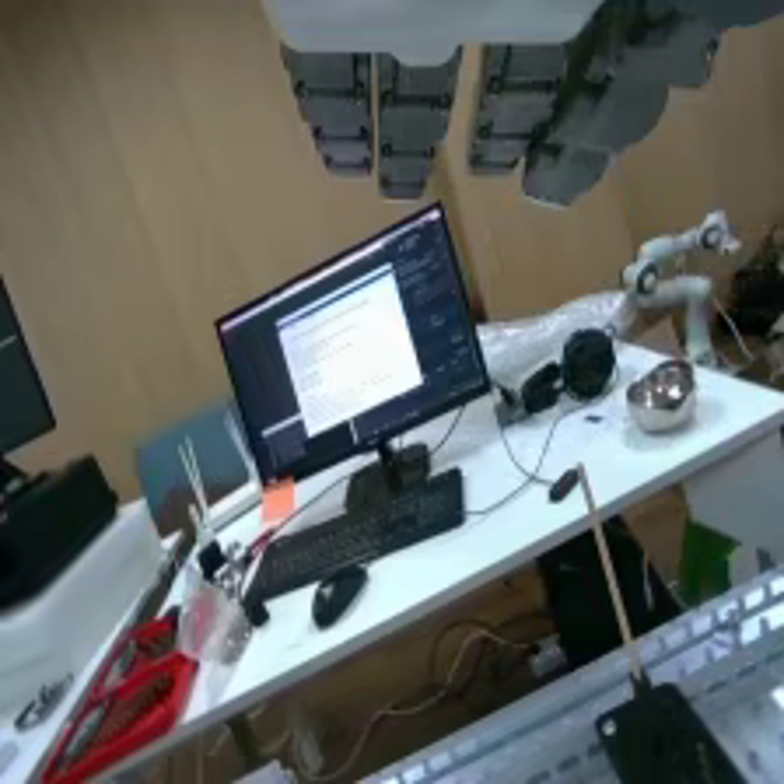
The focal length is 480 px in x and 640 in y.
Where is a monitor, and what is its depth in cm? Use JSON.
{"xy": [376, 341], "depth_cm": 105.5}
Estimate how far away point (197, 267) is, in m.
2.721
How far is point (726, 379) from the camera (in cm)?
85.2
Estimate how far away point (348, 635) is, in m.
0.729
